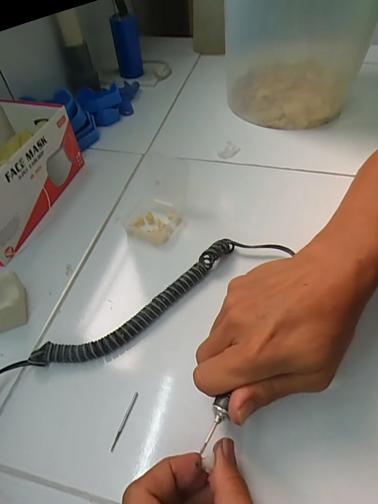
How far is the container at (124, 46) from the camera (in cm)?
62.9
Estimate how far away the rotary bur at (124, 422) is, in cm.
24.6
